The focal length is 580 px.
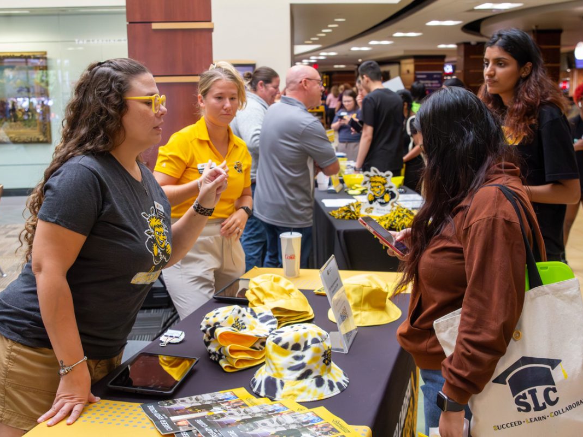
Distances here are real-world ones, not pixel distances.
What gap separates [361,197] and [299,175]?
4.02 ft

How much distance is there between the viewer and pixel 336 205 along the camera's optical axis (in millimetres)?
4313

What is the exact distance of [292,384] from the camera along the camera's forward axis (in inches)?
54.6

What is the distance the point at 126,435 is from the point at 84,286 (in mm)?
385

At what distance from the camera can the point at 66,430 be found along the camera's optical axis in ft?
4.13

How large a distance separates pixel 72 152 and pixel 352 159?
20.8ft

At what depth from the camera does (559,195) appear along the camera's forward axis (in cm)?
218

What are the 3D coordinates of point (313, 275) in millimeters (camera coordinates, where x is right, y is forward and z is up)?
(93, 2504, -244)

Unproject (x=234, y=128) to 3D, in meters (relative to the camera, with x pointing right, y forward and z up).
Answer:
(-0.43, 4.37, 0.68)

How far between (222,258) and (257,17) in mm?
5922

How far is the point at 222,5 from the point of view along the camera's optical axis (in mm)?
7608

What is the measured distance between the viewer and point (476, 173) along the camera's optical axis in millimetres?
1350

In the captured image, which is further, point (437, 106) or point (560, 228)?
point (560, 228)

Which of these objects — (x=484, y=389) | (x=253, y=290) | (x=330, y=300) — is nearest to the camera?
(x=484, y=389)

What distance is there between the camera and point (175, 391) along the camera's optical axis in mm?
1427

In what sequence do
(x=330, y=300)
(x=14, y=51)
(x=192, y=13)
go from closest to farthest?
1. (x=330, y=300)
2. (x=192, y=13)
3. (x=14, y=51)

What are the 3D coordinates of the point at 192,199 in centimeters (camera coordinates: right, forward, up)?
(-42, 248, 8)

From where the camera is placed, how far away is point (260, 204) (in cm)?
370

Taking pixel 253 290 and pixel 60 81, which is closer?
pixel 253 290

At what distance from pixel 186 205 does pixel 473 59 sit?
584 inches

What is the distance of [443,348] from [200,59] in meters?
2.65

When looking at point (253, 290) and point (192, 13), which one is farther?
point (192, 13)

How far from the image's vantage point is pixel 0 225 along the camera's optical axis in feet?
25.9
